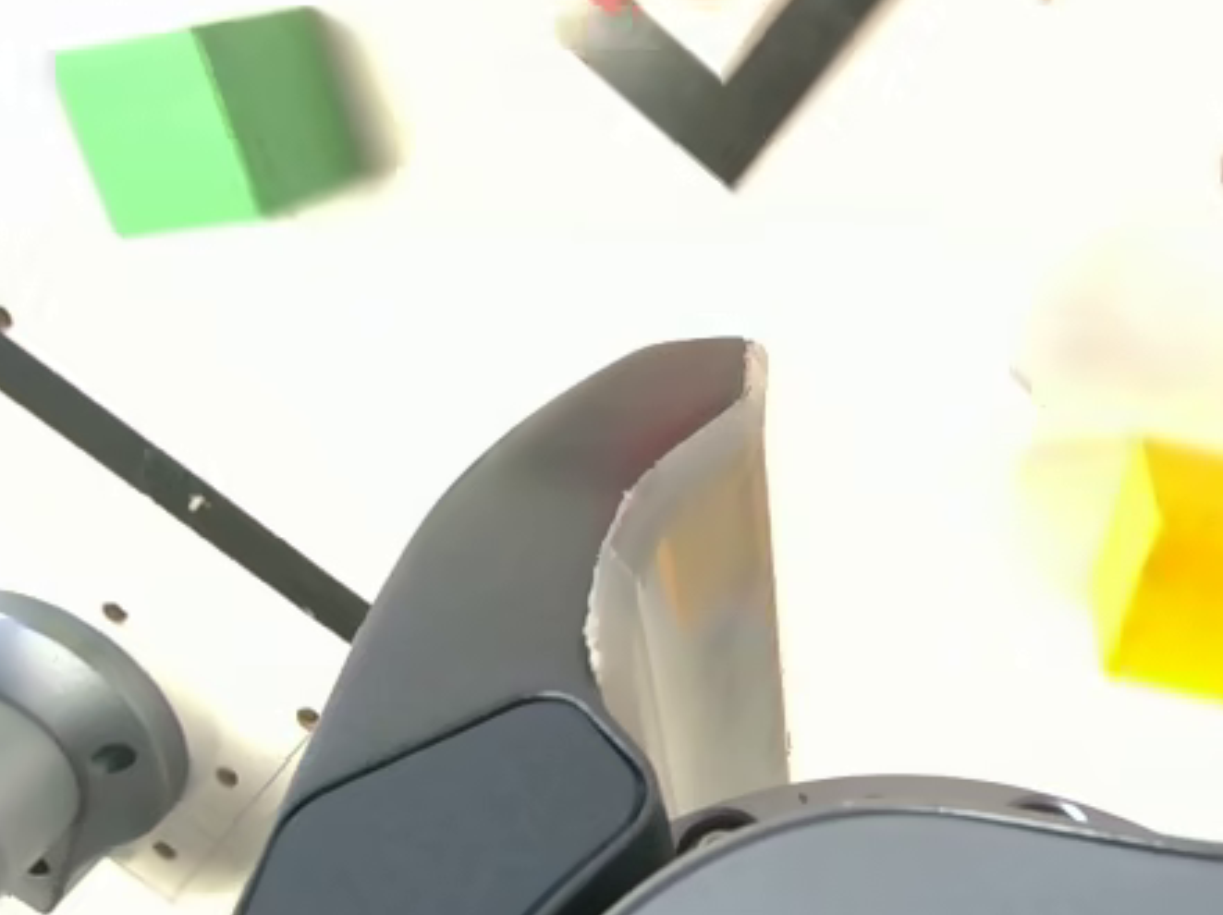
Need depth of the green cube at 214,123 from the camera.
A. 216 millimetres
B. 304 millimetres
A
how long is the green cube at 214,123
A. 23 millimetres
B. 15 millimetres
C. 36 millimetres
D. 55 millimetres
D
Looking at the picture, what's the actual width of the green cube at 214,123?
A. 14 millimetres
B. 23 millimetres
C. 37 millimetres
C
